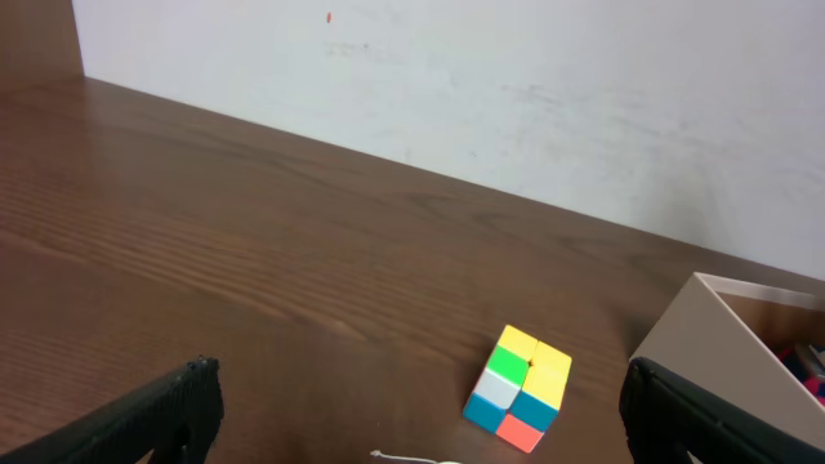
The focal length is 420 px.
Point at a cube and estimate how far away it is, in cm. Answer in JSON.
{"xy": [513, 404], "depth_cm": 26.0}
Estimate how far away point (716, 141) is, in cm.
54.5
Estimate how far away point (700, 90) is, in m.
0.517
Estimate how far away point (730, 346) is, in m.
0.262
